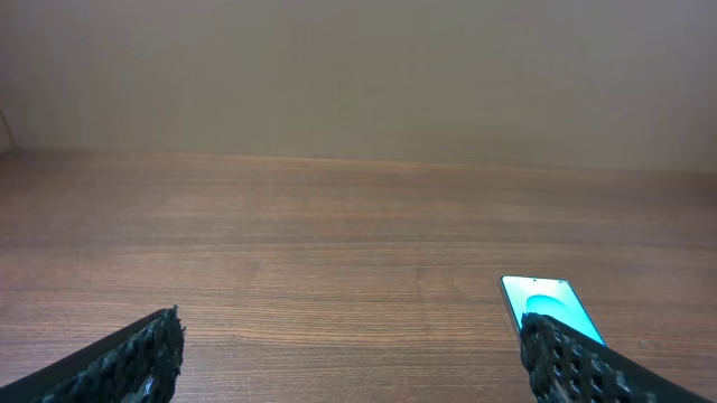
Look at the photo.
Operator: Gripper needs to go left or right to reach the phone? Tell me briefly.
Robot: From the hand's current position, the phone is to the right.
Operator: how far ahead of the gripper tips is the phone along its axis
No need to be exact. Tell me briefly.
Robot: Depth-wise, along the approach, the phone lies in front of the fingers by 20 centimeters.
